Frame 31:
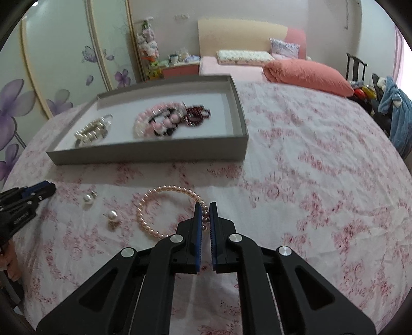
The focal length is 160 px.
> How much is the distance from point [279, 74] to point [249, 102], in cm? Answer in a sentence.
As the crow flies, point [279, 74] to point [249, 102] is 94.9 cm.
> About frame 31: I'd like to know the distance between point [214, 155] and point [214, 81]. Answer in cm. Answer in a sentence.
In the real scene, point [214, 155] and point [214, 81] are separated by 20.5 cm, point to point.
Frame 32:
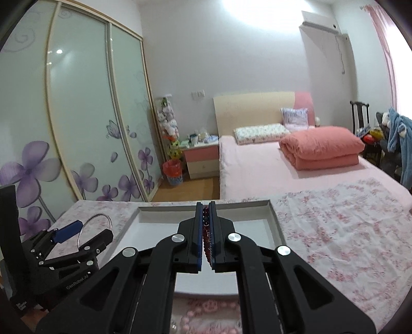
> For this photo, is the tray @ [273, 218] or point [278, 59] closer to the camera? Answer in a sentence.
Of the tray @ [273, 218] and point [278, 59], the camera is closer to the tray @ [273, 218].
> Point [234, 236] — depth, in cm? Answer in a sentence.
The image puts point [234, 236] at a depth of 7.8 cm.
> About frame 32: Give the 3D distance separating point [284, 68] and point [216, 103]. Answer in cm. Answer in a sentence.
A straight line from point [284, 68] to point [216, 103] would be 116.8 cm long.
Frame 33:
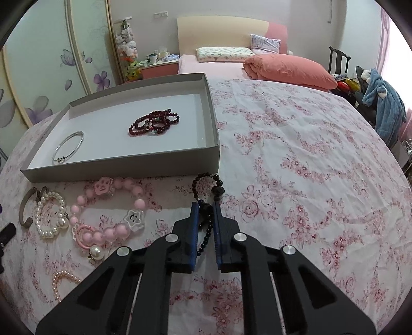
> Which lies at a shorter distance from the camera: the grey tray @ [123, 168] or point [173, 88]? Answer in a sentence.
Depth-wise, of the grey tray @ [123, 168] and point [173, 88], the nearer is the grey tray @ [123, 168].
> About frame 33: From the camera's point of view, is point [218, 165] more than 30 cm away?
No
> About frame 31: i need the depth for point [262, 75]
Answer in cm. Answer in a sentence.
The z-distance from the camera to point [262, 75] is 122.3 cm.
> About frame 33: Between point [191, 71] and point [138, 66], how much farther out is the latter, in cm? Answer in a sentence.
The depth gap between point [191, 71] and the farther point [138, 66] is 25.1 cm.
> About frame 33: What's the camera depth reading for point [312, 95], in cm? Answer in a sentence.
Seen from the camera, point [312, 95] lies at a depth of 29.1 cm.
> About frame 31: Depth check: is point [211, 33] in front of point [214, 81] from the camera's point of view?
No
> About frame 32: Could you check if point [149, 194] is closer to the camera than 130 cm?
No
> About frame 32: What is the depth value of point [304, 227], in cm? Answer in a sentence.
Point [304, 227] lies at roughly 26.6 cm from the camera.
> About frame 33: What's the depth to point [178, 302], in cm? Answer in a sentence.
Measured from the camera, point [178, 302] is 8.1 cm away.
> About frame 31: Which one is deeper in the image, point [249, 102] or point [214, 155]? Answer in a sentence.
Out of point [214, 155] and point [249, 102], the one further from the camera is point [249, 102].
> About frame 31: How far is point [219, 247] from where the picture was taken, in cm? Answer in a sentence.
The range from the camera to point [219, 247] is 7.4 cm.
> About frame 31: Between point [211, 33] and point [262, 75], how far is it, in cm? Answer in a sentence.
Measured in 3D, the distance from point [262, 75] to point [211, 33] is 97.7 cm.
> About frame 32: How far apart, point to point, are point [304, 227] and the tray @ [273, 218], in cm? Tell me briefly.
Straight-line distance, point [304, 227] to the tray @ [273, 218]: 7.5 cm.
